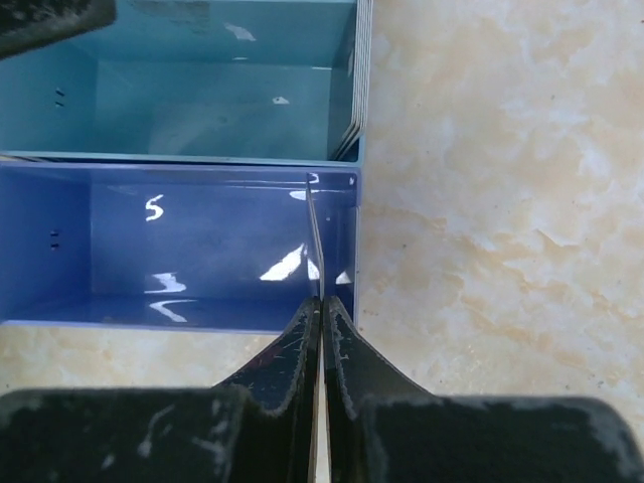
How far off is pixel (196, 303) from pixel (386, 456), in cm? Number only.
23.5
Can you measure pixel (489, 151) to pixel (141, 300), in cm? Number only.
22.3
What's the distance to pixel (441, 197) from the camera position, in cm? Number only.
25.7
Checking: how far is pixel (441, 197) from pixel (55, 157), in cm? Number only.
20.1
For pixel (386, 456) and pixel (196, 303), whose distance to the camera is larger?
pixel (196, 303)
What distance separates pixel (489, 151) from the camera, in cm? Number only.
25.5
